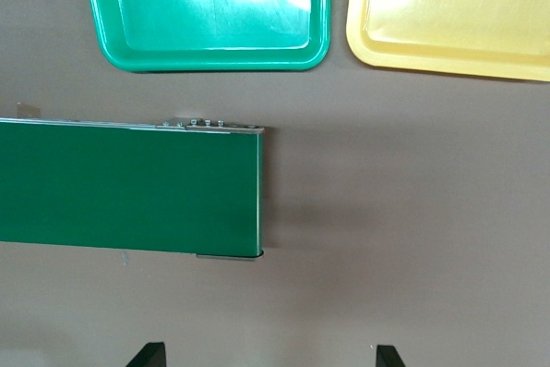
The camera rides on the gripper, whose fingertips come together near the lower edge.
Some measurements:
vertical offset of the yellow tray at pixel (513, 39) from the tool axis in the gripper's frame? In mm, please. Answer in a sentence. The gripper's vertical error to the yellow tray at pixel (513, 39), expressed in its own frame, is 233 mm up.
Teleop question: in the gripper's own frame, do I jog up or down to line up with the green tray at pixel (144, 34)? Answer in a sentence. In the gripper's frame, the vertical direction toward the green tray at pixel (144, 34) is up.
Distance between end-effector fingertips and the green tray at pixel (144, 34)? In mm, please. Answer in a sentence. The green tray at pixel (144, 34) is located 399 mm from the end effector's fingertips.
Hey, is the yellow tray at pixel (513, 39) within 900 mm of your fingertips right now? Yes
